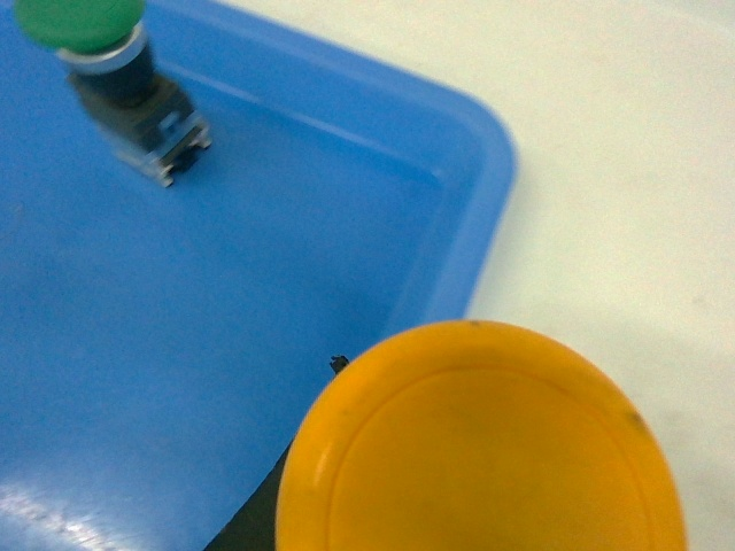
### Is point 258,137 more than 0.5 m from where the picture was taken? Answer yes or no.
No

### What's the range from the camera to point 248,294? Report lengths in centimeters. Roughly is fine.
Around 19 cm

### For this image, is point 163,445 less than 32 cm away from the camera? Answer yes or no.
Yes

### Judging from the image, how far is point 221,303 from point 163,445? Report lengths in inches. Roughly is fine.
Around 2 in

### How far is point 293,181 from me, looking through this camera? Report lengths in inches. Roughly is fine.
Around 8 in

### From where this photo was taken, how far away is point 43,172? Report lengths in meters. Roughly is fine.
Around 0.20 m

